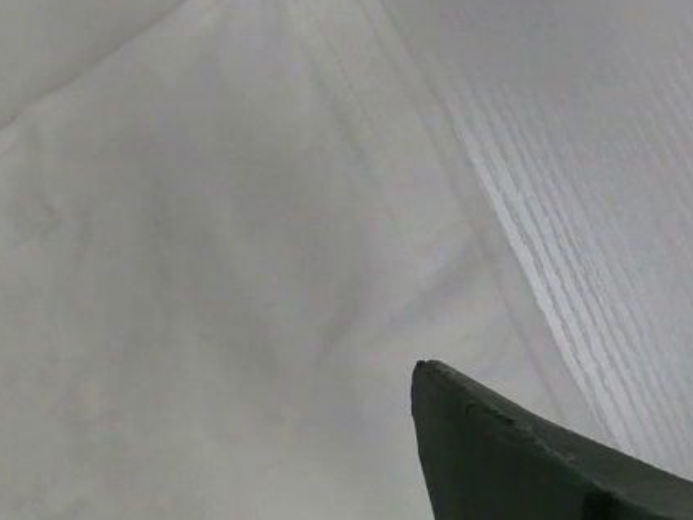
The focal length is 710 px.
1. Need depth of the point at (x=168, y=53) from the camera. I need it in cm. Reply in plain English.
Maybe 21.3 centimetres.
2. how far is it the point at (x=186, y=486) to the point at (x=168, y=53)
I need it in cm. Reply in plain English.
Roughly 13.8 centimetres.
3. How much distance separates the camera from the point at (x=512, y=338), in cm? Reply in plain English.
I'd estimate 22.4 centimetres.
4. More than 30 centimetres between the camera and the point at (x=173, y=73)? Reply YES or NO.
NO.
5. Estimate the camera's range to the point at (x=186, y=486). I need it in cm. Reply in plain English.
22.5 centimetres from the camera.
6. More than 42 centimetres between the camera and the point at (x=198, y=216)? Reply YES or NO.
NO.
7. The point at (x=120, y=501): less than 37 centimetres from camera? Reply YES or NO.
YES.
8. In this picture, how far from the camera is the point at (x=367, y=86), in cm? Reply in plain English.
21.6 centimetres.
